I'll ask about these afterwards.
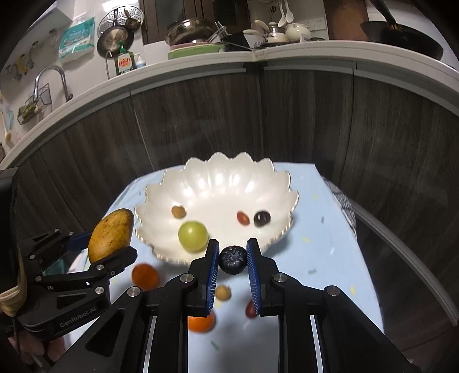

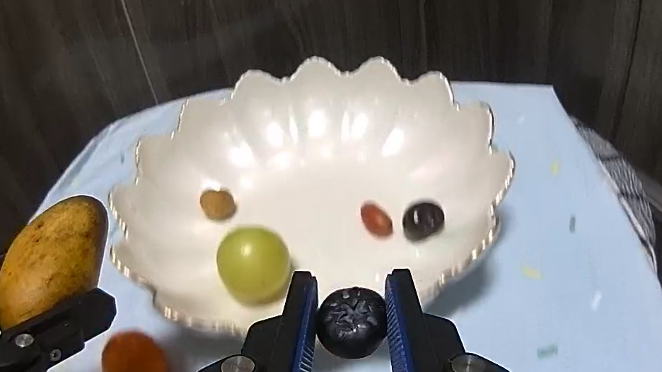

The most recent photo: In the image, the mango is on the left.
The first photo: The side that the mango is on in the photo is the left.
